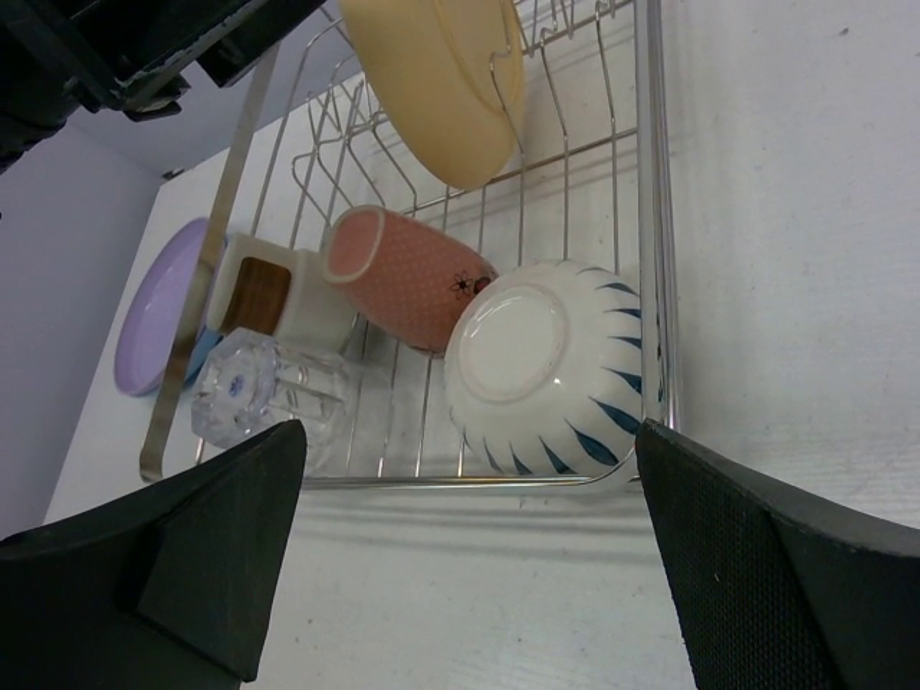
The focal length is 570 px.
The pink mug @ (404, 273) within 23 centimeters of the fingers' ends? Yes.
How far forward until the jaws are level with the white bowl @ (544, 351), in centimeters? 6.9
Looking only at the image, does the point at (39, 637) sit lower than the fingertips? Yes.
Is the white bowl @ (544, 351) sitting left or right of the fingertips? right
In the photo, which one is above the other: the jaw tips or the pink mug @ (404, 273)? The pink mug @ (404, 273).
